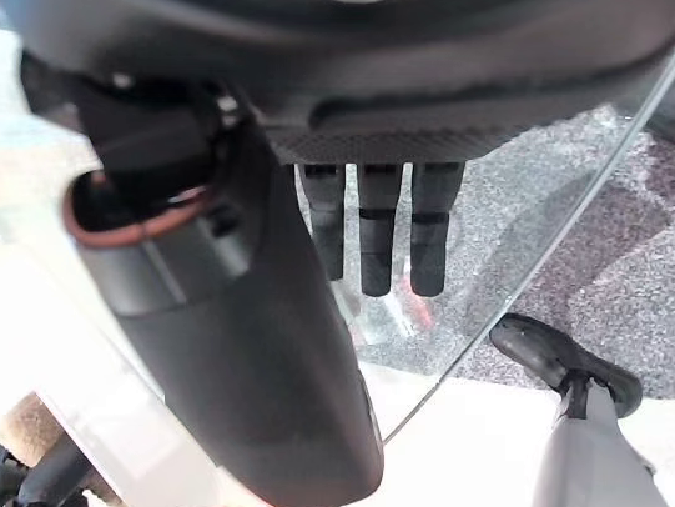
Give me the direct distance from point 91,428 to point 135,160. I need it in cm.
33.9 cm
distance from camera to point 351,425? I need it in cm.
8.9 cm
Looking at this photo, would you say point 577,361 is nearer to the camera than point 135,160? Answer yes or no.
no
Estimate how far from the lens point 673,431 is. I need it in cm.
54.7 cm
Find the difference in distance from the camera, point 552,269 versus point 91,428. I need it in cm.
25.9 cm
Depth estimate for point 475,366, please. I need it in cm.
64.7 cm
